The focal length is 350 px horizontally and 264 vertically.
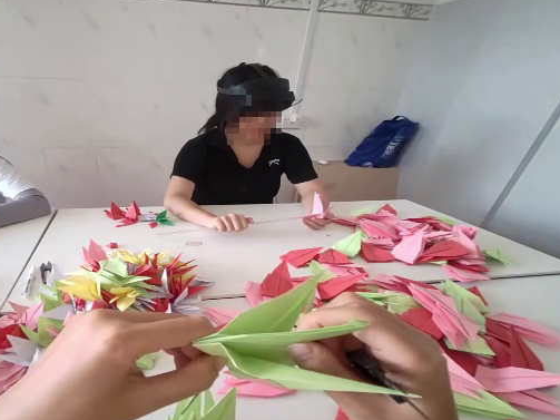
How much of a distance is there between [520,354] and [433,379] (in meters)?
0.485

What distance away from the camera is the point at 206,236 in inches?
34.89

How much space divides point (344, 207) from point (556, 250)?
3.777ft

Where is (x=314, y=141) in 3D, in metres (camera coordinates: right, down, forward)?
(0.189, -0.551, 2.360)

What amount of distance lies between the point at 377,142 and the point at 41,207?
6.436 ft

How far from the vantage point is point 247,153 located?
124.4 cm

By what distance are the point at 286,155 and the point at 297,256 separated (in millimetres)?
666

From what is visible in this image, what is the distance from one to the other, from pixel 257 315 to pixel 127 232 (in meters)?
0.786

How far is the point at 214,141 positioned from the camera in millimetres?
1206

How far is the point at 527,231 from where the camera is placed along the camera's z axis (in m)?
1.815

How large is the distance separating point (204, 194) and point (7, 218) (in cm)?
64.2

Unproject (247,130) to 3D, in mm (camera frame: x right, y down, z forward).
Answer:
(-114, -333, 1186)

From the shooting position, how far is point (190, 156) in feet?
3.906

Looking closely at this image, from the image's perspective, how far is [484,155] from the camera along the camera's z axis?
76.07 inches

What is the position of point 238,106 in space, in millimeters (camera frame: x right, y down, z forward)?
(-121, -368, 1006)

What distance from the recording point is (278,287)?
2.079ft

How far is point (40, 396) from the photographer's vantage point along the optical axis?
0.137 metres

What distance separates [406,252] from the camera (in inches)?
35.40
